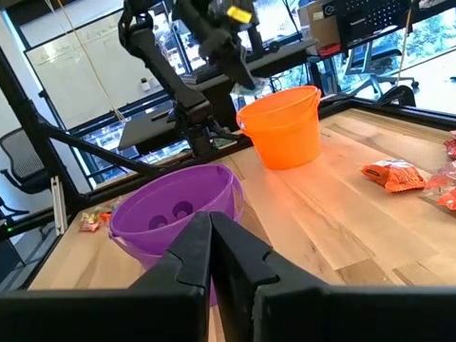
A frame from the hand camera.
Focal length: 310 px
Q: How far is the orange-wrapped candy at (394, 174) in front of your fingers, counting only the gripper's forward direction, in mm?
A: 266 millimetres from the fingertips.
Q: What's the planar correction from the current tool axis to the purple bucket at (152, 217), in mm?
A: It's 55 millimetres left and 142 millimetres down.
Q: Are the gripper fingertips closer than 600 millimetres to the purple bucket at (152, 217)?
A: Yes
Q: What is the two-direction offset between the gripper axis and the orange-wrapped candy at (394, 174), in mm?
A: Go 251 millimetres right and 82 millimetres down.
